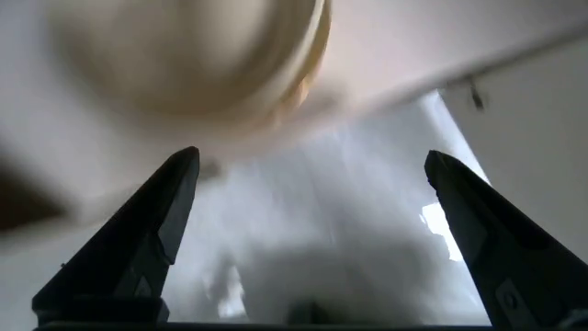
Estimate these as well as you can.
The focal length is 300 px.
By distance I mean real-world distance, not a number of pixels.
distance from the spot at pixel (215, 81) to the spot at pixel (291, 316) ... 24 in
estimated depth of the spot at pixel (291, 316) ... 27 in
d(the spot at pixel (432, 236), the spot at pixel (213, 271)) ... 19 in
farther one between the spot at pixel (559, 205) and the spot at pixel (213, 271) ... the spot at pixel (213, 271)
